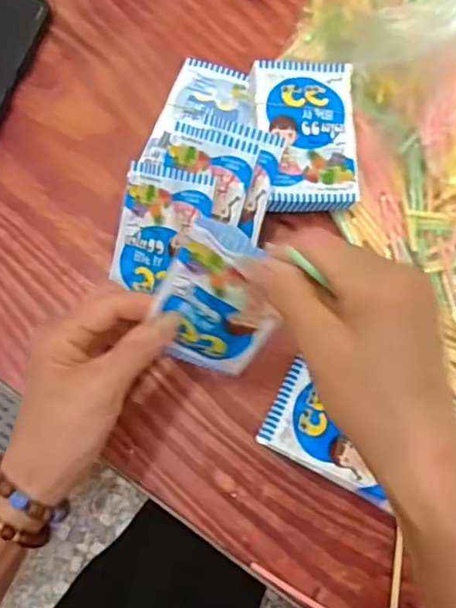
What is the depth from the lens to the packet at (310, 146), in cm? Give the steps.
Edge pixels: (303, 61), (303, 212)
Real span across the view: about 10.6 cm
Span in pixels = 212 - 61 = 151 px
Focal length: about 610 px
Depth = focal length * real span / span in pixels = 610 * 10.6 / 151 = 42.8 cm
